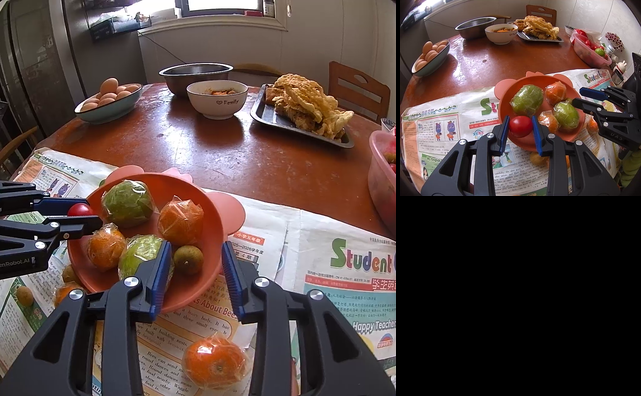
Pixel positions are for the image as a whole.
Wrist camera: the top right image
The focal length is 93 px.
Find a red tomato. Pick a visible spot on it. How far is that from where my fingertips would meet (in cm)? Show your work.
Where the fingertips would meet: pixel (520, 120), depth ≈ 13.1 cm
Red tomato: pixel (520, 126), depth ≈ 10.3 cm
Forward = object depth − fingertip depth = 10.3 − 13.1 = -2.8 cm
Right of the fingertips ≈ 0.0 cm
Down from the fingertips ≈ -0.1 cm
Distance = √(forward² + right² + down²) = √((-2.8)² + 0.0² + (-0.1)²) = 2.8 cm
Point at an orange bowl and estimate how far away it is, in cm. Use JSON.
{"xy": [505, 96], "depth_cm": 14.7}
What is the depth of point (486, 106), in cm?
15.8
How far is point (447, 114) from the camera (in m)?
0.14
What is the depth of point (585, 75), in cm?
23.3
